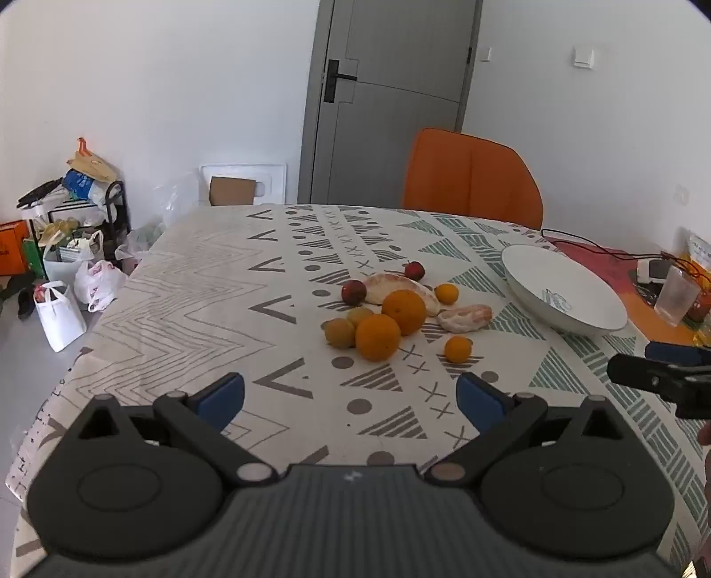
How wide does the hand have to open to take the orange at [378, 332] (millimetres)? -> 37 millimetres
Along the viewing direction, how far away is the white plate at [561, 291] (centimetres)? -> 42 centimetres
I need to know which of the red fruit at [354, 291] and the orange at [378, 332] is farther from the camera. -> the red fruit
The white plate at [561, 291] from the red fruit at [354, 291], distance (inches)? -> 13 inches
